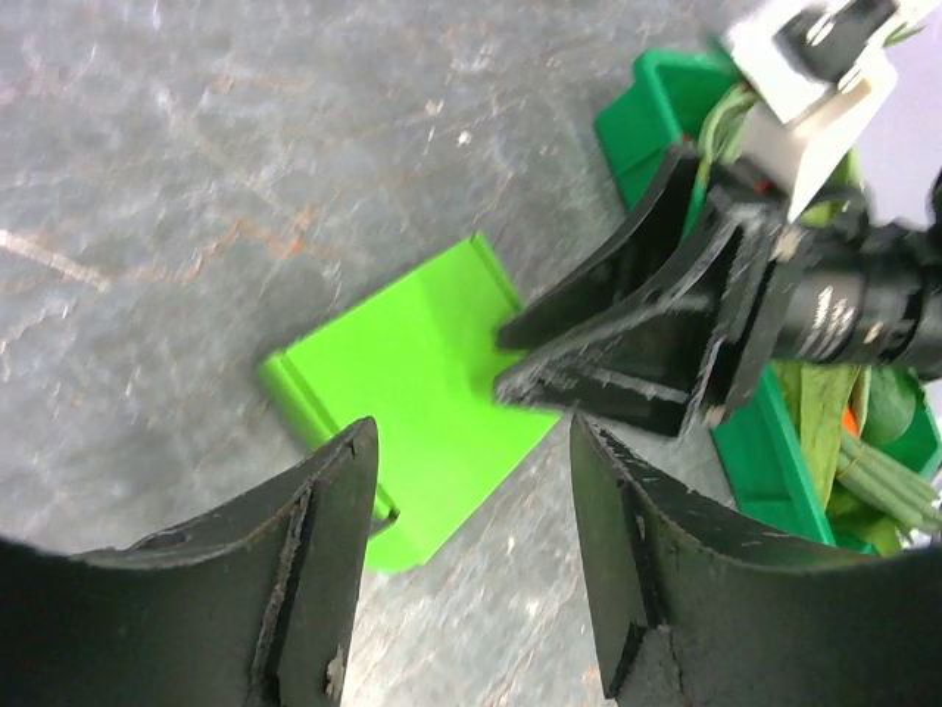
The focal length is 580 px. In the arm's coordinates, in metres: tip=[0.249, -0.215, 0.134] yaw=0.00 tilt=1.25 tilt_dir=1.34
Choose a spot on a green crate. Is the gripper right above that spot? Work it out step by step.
Green crate: at (679, 87)
Spot straight below the gripper: (312, 475)
Offset right in the image ≈ 0.228 m
Offset up in the image ≈ 0.281 m
Image right, in the arm's axes = (cos(yaw), sin(yaw)) = (cos(0.00), sin(0.00)) = (1.000, 0.000)
Image up, in the arm's axes = (-sin(yaw), cos(yaw)) = (0.000, 1.000)
Move = offset right × image right + offset up × image up = 0.228 × (1.000, 0.000) + 0.281 × (0.000, 1.000) = (0.228, 0.281) m
New position = tip + move = (0.249, -0.215) + (0.228, 0.281) = (0.477, 0.066) m
Length of the move = √(0.228² + 0.281²) = 0.362 m
Lined up (within 0.02 m)? 0.362 ≥ 0.02, so no
